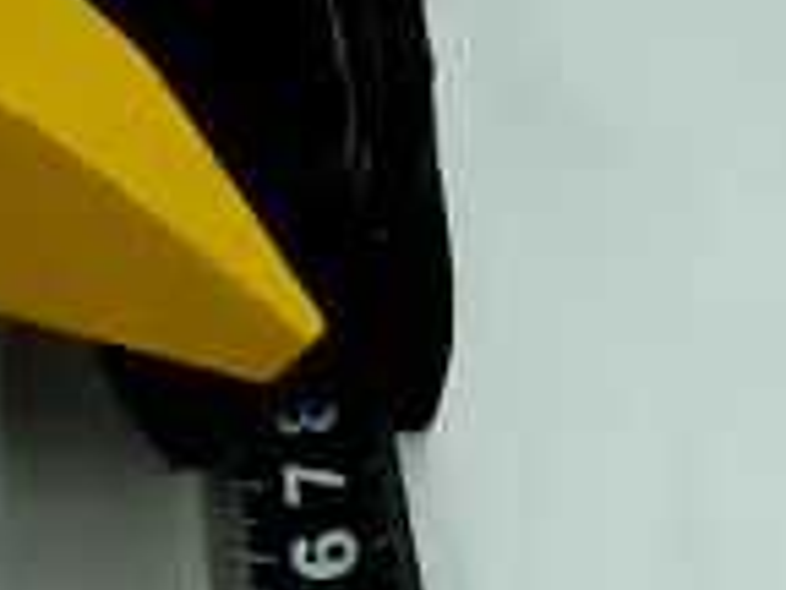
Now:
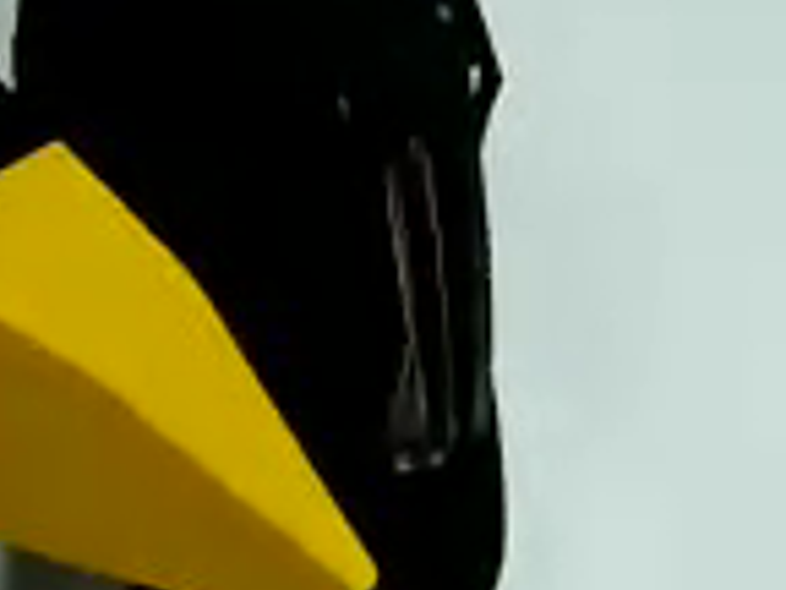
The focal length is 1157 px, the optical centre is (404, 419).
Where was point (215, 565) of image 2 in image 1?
[173, 321]
